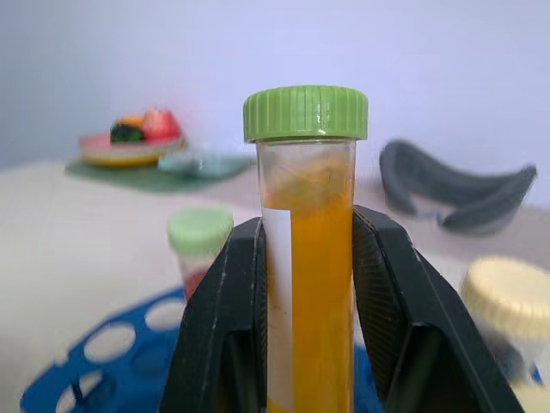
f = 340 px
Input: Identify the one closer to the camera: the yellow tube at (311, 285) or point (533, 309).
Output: the yellow tube at (311, 285)
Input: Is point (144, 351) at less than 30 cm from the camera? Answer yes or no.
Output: yes
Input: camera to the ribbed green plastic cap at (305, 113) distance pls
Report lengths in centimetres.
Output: 7.8 cm
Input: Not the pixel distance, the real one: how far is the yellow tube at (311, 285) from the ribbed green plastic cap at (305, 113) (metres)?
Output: 0.041 m
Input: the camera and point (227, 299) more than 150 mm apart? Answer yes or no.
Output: no
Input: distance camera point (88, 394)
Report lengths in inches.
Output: 6.5 in
